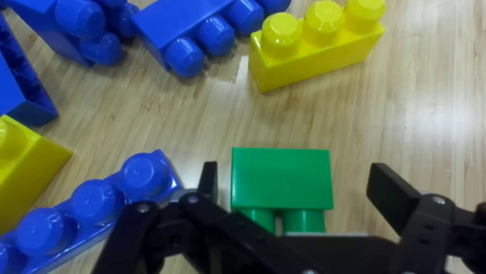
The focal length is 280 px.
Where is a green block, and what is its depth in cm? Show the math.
Location: (281, 177)
Endpoints: (231, 189), (331, 191)
Apparent size = √((331 − 231)² + (191 − 189)²) = 100 px
Actual size ≈ 6.0 cm
Distance = focal length × actual size / apparent size = 280 × 6.0 / 100 = 16.8 cm
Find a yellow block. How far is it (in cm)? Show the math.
Location: (304, 48)
Endpoints: (248, 60), (380, 18)
Apparent size = √((380 − 248)² + (60 − 18)²) = 139 px
Actual size ≈ 9.8 cm
Distance = focal length × actual size / apparent size = 280 × 9.8 / 139 = 19.7 cm
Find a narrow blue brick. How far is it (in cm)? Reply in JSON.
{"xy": [186, 27], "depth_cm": 21.6}
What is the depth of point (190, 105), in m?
0.228
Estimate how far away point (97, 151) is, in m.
0.217
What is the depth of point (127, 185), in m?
0.172
